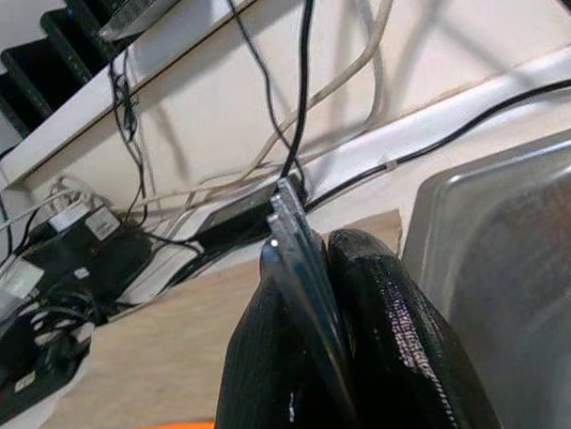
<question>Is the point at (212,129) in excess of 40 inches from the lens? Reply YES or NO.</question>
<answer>NO</answer>
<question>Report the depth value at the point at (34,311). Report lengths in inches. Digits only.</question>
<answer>19.5</answer>
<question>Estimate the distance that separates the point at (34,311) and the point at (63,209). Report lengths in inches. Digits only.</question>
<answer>5.9</answer>
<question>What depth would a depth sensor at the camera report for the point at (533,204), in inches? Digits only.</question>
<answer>11.0</answer>
